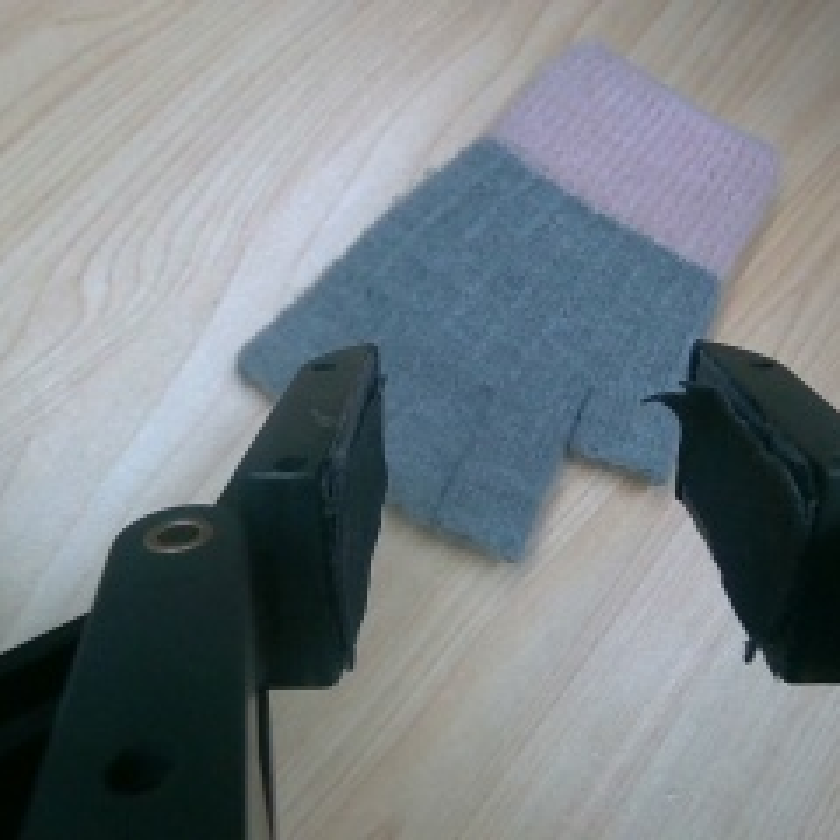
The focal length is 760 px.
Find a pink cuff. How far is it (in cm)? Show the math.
Pixel: (600, 127)
Edge pixels: (530, 88), (756, 221)
Size in pixels = sqrt((756 - 530)^2 + (221 - 88)^2) = 262 px
True size ≈ 8.5 cm
Depth = focal length * true size / size in pixels = 760 * 8.5 / 262 = 24.7 cm
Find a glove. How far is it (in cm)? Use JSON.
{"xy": [526, 288], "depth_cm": 21.8}
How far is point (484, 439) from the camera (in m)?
0.203
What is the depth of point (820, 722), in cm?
19.9
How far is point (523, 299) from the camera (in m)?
0.217
